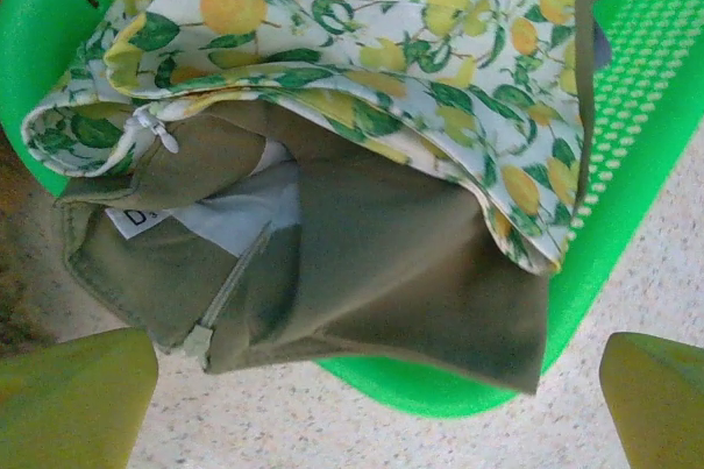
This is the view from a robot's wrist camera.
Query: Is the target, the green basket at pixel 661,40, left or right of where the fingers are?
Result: right
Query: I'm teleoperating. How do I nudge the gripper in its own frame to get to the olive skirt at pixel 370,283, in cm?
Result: 0.2 to the left / 2.3 down / 5.2 forward
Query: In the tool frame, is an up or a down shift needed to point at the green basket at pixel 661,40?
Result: up
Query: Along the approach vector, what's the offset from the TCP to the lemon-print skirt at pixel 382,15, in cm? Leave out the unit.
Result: 14.8
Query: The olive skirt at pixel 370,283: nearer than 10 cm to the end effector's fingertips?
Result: yes
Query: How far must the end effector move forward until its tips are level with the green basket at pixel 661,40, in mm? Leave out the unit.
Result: 198
